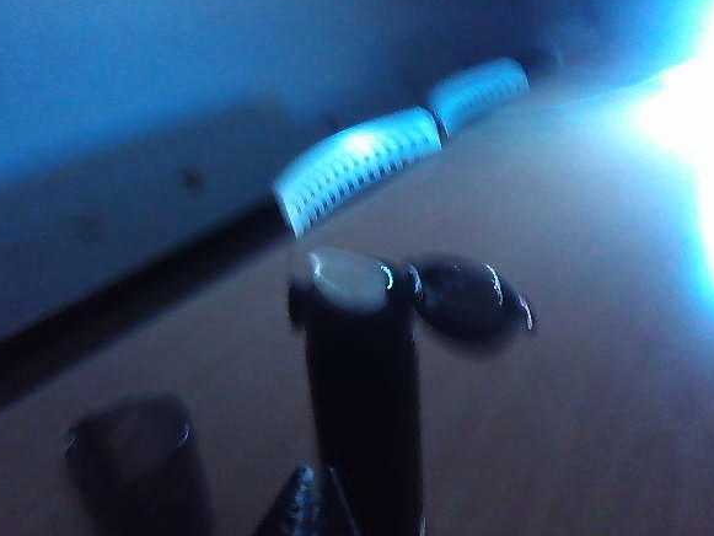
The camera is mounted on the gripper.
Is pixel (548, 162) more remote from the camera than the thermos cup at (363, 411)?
yes
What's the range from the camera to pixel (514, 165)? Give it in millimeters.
1005
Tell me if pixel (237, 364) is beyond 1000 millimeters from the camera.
no
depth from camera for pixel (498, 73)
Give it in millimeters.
1593
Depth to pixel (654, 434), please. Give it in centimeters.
44.3
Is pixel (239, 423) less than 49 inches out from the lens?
yes
